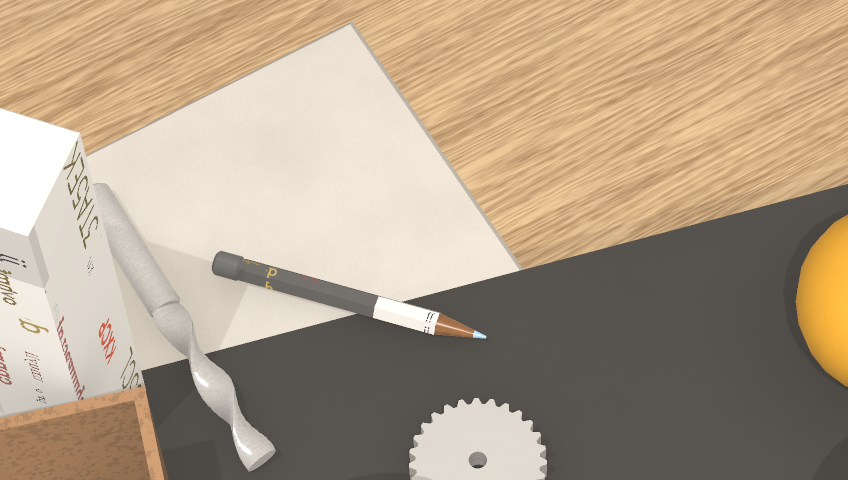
### Find the real distance, not the image one, between the pencil @ (338,296) and point (657,218).
3.3 ft

### Could you figure out which of point (657,218) and point (79,469) is farther away?
Point (657,218)

### distance point (79,469) and point (633,273)
0.7 ft

### Which has the lower depth value, point (634,122) or the pencil @ (338,296)?
The pencil @ (338,296)

### Report the depth value at point (347,5).
6.9 ft

### distance from camera to point (786,2)?
6.9 ft

